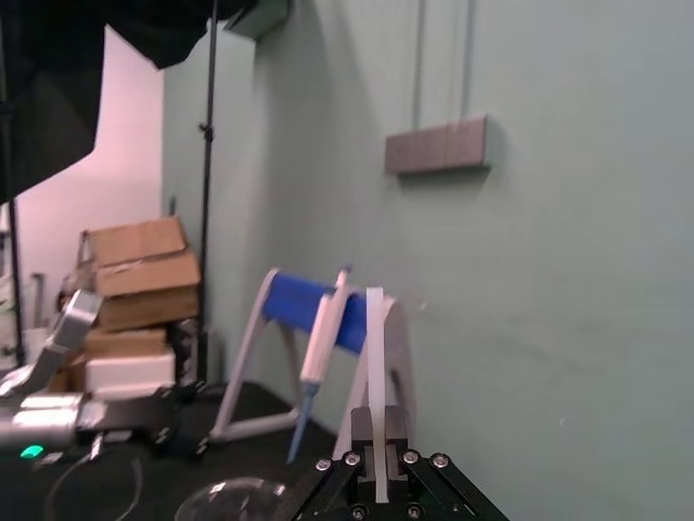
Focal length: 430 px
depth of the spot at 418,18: 93.7 centimetres
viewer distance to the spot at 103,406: 45.5 centimetres
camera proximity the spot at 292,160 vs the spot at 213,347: the spot at 292,160
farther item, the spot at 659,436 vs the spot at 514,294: the spot at 514,294
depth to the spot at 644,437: 60.4 centimetres
